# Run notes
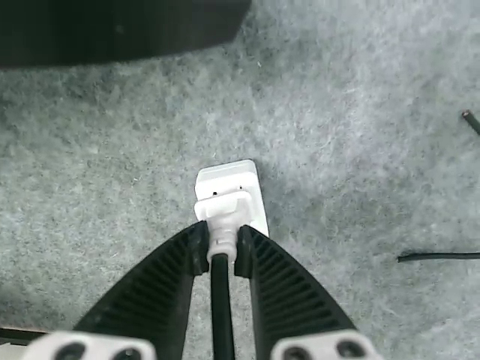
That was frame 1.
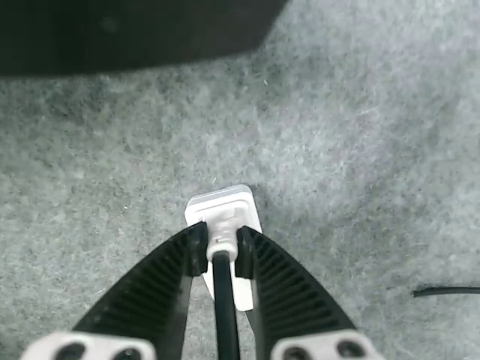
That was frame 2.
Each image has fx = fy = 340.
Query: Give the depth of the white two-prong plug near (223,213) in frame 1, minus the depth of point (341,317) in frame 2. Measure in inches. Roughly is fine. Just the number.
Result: 2
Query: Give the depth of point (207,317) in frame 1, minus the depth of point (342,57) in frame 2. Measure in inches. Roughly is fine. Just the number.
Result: 3
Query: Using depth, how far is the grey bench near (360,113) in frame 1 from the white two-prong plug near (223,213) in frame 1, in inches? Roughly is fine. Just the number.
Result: 3
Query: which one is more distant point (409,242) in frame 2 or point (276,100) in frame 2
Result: point (409,242) in frame 2
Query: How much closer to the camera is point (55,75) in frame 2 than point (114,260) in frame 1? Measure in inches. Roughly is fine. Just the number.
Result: 3
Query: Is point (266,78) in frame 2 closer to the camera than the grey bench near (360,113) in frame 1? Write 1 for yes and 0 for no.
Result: 1
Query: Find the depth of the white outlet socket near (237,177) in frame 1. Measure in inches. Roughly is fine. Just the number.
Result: 6
